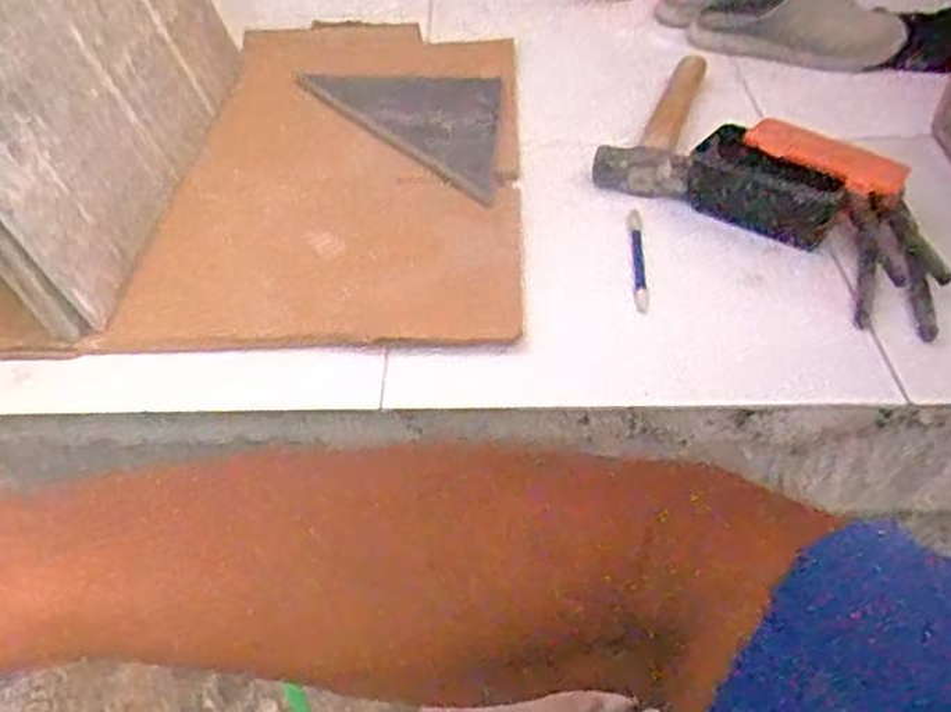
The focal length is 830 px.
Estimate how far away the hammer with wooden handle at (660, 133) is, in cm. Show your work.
Edges: (688, 55), (667, 199)
Real size ≈ 16.3 cm
Apparent size = √((688 − 667)² + (199 − 55)²) = 146 px
Depth = focal length × real size ÷ apparent size = 830 × 16.3 ÷ 146 = 92.7 cm
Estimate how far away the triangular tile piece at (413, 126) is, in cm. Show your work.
Edges: (296, 82), (501, 88)
Real size ≈ 23.4 cm
Apparent size = √((501 − 296)² + (88 − 82)²) = 205 px
Depth = focal length × real size ÷ apparent size = 830 × 23.4 ÷ 205 = 94.7 cm
